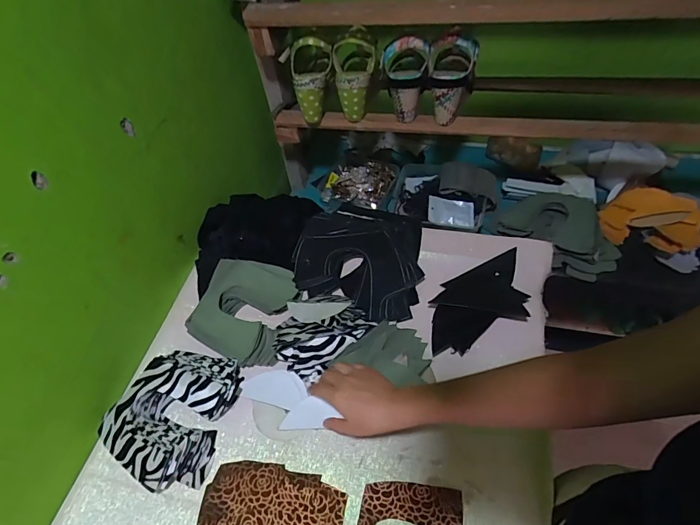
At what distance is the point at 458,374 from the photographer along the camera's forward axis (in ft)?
1.89

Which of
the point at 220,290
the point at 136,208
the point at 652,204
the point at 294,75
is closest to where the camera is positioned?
the point at 136,208

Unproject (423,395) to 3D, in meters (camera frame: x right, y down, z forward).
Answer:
(0.084, 0.153, 0.447)

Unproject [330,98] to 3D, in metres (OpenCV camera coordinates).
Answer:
(-0.045, -0.359, 0.878)

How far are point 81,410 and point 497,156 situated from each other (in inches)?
39.95

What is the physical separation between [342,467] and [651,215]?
30.89 inches

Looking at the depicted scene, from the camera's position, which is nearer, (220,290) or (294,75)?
(220,290)

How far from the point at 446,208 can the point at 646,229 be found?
39.8 centimetres

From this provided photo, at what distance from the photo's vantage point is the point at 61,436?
18.95 inches

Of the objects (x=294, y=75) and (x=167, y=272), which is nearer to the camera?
(x=167, y=272)

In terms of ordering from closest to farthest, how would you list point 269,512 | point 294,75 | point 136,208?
point 269,512 < point 136,208 < point 294,75

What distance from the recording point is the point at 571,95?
0.83 meters

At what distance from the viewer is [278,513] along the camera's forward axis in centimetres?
46.7

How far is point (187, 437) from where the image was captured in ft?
1.68

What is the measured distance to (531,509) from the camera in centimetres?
46.2

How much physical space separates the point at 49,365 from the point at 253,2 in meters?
0.65

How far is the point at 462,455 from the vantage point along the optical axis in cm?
50.6

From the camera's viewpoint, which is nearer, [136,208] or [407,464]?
[407,464]

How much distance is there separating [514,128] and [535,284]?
0.943ft

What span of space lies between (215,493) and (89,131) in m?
0.48

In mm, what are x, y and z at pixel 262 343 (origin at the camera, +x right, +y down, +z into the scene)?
(-136, 125, 600)

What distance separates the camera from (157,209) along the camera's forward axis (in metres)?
0.62

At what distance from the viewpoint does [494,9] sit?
58.3 cm
